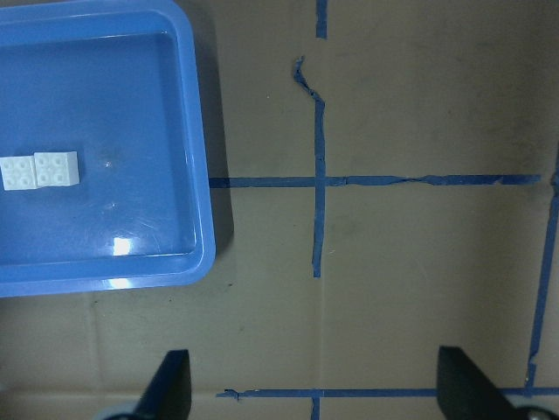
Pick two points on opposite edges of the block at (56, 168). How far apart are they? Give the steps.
True size ~ 3.2 cm
Edge pixels: (56, 152), (57, 186)
Apparent size = sqrt((57 - 56)**2 + (186 - 152)**2) = 34 px
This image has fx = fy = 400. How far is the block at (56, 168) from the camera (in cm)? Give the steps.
Depth = focal length * true size / apparent size = 400 * 3.2 / 34 = 37.6 cm
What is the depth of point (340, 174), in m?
0.41
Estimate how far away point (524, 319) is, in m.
0.43
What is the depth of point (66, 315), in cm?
44.0
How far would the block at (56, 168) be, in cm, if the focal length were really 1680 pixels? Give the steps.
Depth = focal length * true size / apparent size = 1680 * 3.2 / 34 = 158.1 cm
